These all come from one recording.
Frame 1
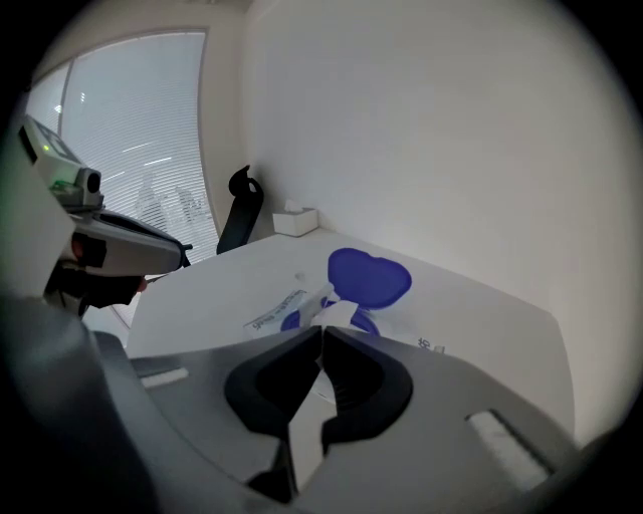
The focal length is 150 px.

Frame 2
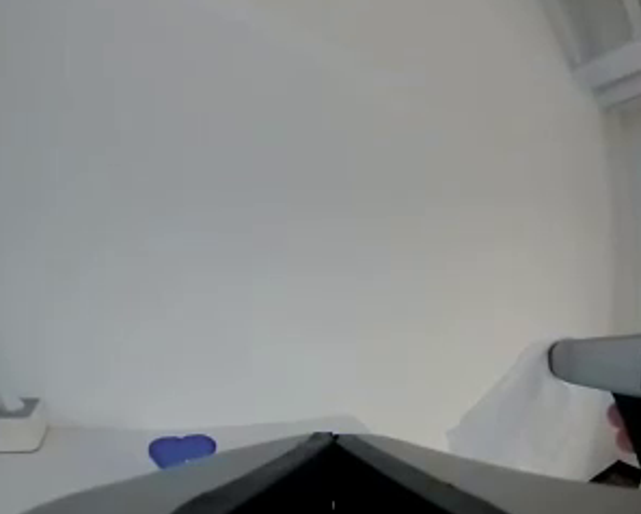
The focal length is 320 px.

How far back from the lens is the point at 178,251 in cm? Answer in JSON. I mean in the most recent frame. {"estimate_cm": 65.1}
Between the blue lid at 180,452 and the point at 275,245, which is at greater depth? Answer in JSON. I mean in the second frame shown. {"estimate": "point at 275,245"}
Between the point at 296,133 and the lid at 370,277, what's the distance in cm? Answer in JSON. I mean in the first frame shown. {"estimate_cm": 55.8}
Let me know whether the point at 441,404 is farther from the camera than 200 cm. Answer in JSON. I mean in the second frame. {"estimate": false}
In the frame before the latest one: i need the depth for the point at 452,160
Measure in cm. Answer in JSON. {"estimate_cm": 20.4}
